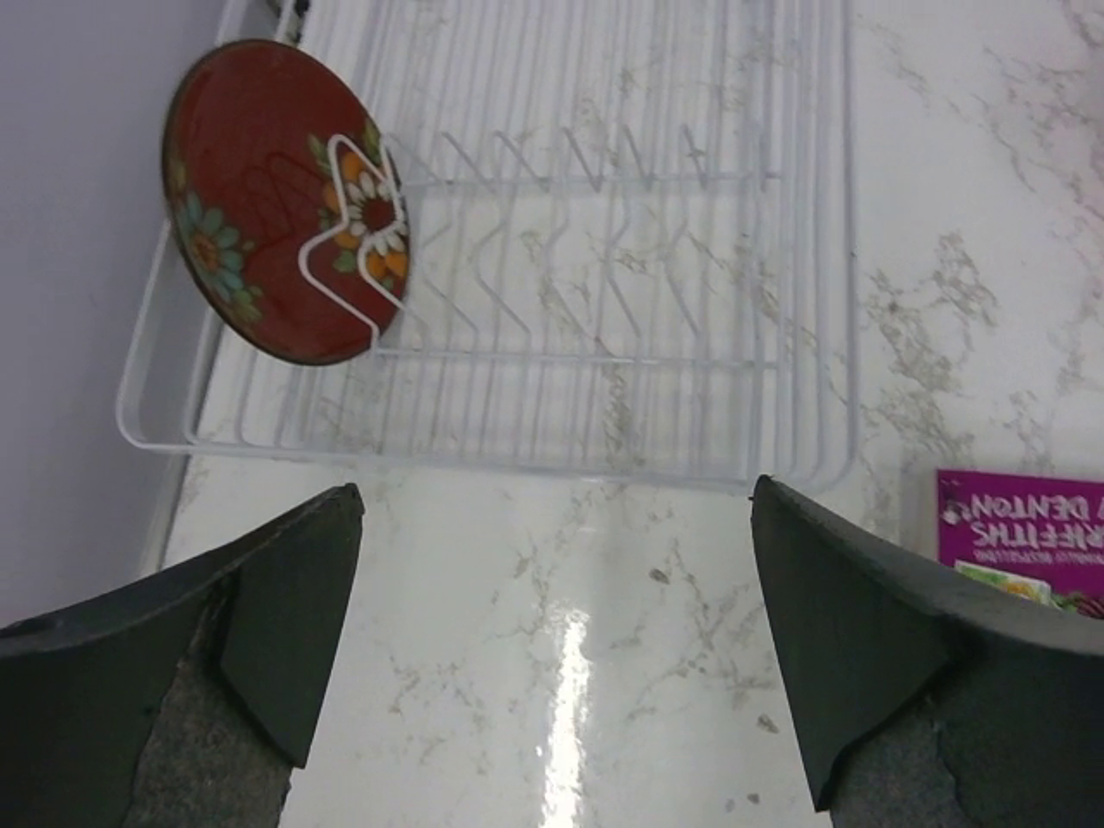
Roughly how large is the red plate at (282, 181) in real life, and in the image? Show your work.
Real size: about 15.1 cm
Edges: (247, 42), (323, 362)
Size in the image = sqrt((323 - 247)^2 + (362 - 42)^2) = 329 px
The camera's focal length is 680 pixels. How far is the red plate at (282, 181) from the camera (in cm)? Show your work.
Depth = focal length * real size / size in the image = 680 * 15.1 / 329 = 31.2 cm
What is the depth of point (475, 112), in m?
0.44
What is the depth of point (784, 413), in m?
0.36
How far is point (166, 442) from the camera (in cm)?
44.5
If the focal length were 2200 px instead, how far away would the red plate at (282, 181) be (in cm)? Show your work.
Depth = focal length * real size / size in the image = 2200 * 15.1 / 329 = 101.0 cm
